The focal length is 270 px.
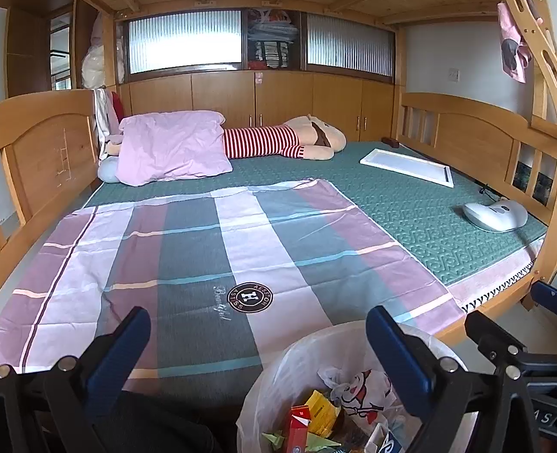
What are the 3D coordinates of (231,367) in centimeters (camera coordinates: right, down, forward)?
(-6.5, 20.4, 34.0)

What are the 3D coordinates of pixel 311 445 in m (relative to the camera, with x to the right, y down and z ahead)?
(0.051, 0.289, 0.262)

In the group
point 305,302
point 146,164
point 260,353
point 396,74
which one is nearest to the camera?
point 260,353

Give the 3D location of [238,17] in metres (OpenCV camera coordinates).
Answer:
(-0.218, -1.314, 1.272)

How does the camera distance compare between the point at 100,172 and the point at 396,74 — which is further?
the point at 396,74

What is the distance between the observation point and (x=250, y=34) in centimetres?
143.5

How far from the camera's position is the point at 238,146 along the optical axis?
48.62 inches

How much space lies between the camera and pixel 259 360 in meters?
0.35

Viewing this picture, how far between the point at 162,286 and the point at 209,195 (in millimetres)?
444

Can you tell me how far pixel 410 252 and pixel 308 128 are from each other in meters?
0.95

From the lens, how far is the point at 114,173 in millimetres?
969

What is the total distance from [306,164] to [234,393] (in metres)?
1.06

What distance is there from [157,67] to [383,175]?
4.699ft

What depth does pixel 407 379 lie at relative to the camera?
7.2 cm

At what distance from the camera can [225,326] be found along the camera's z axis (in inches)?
15.85

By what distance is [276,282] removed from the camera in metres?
0.51

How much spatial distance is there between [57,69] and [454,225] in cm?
371.5

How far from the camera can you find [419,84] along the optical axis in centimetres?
147.6

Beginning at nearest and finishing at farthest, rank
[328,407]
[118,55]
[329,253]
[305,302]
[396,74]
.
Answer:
[328,407]
[305,302]
[329,253]
[118,55]
[396,74]

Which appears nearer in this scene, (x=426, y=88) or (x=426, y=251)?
(x=426, y=251)

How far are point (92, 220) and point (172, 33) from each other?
4.196 ft

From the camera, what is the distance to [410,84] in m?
1.56

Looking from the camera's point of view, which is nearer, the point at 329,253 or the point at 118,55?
the point at 329,253
